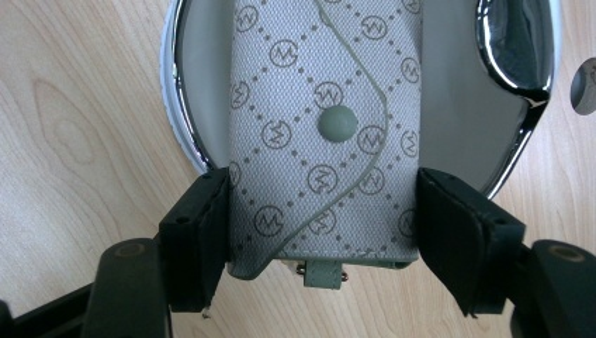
Tell me the distance from the viewpoint to the grey pouch seen at (319, 141). Measure in centimeters. Approximately 8.6 centimeters.
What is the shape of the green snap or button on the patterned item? Round.
Quick one: depth of the spot at (404, 158) in centimeters? Approximately 8.7 centimeters.
Along the optical axis, what's the offset from the spot at (156, 251) to the spot at (339, 259) in centimeters? Approximately 2.2 centimeters.
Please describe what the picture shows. A black two-fingered gripper is positioned around a light grey patterned wallet or pouch with green trim, which lies over a rounded grey object with shiny chrome edging on a light wood-grain surface.
